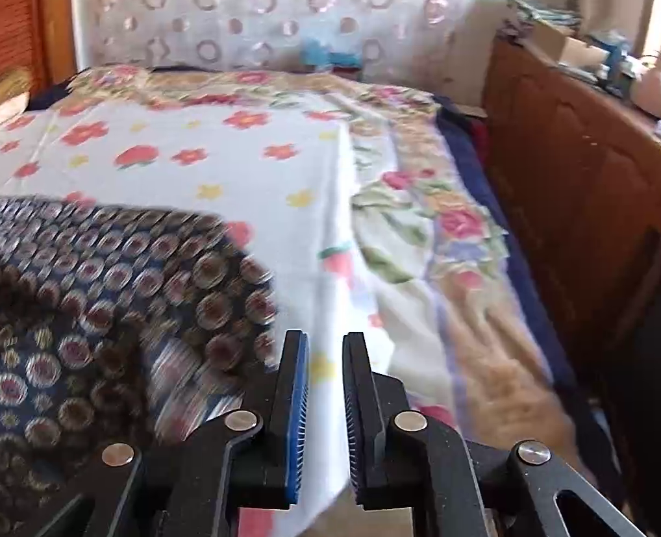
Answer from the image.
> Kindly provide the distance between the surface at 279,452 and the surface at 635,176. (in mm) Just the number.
1169
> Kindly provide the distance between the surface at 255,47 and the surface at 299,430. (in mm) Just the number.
2260
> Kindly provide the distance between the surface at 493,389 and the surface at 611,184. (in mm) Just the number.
881
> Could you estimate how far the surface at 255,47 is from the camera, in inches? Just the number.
76.3
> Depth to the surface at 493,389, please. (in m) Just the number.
0.451
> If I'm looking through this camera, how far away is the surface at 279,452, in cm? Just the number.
7.3
